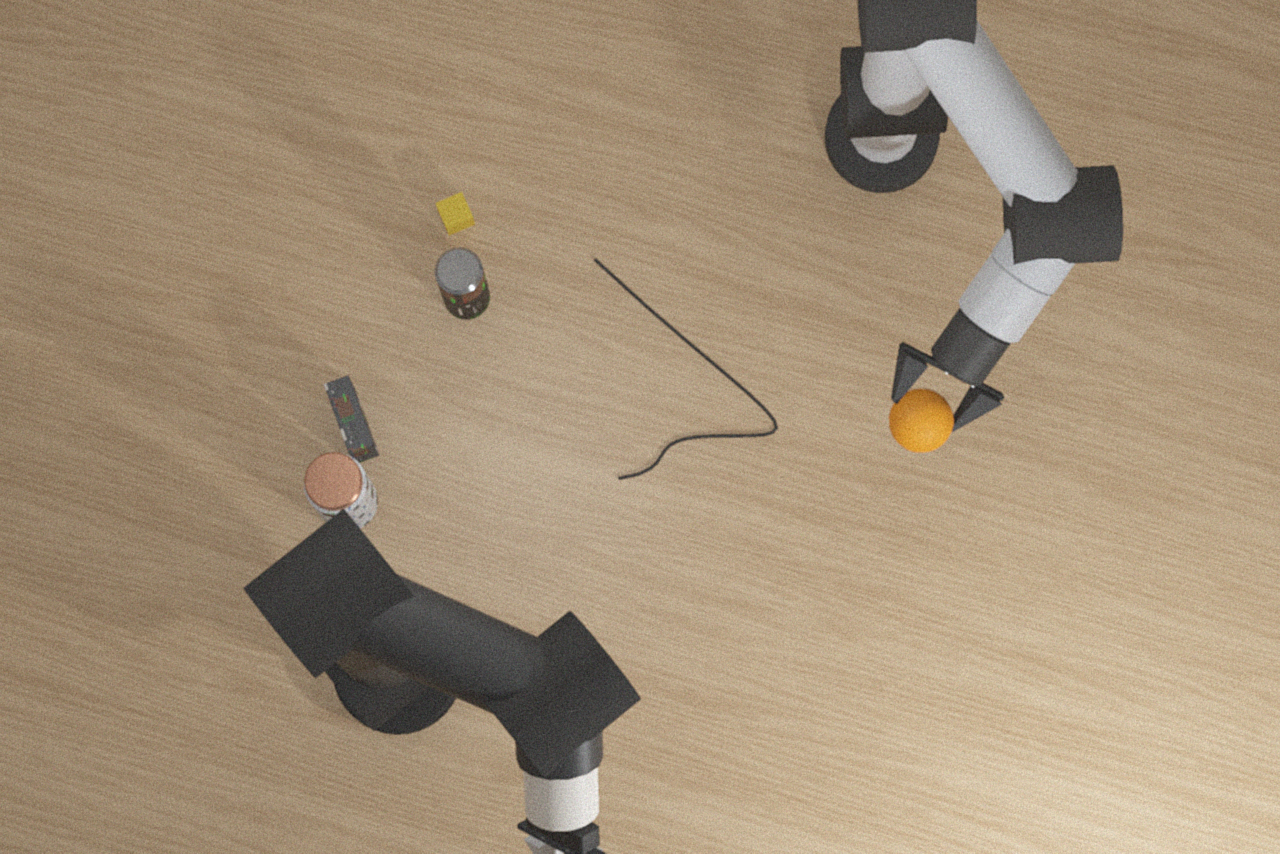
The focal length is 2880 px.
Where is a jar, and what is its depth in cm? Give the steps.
Pixel: (340, 488)
Endpoints: (315, 508), (366, 474)
Size in the image = sqrt((366 - 315)^2 + (508 - 474)^2) = 61 px
Real size ≈ 6.5 cm
Distance = focal length * real size / size in the image = 2880 * 6.5 / 61 = 306.9 cm
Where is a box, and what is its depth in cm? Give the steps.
Pixel: (351, 419)
Endpoints: (336, 379), (365, 459)
Size in the image = sqrt((365 - 336)^2 + (459 - 379)^2) = 85 px
Real size ≈ 9.4 cm
Distance = focal length * real size / size in the image = 2880 * 9.4 / 85 = 318.5 cm
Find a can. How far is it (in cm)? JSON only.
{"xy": [462, 283], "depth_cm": 312.4}
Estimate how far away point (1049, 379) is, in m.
3.23
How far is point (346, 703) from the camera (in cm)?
314.1
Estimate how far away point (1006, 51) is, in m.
3.31
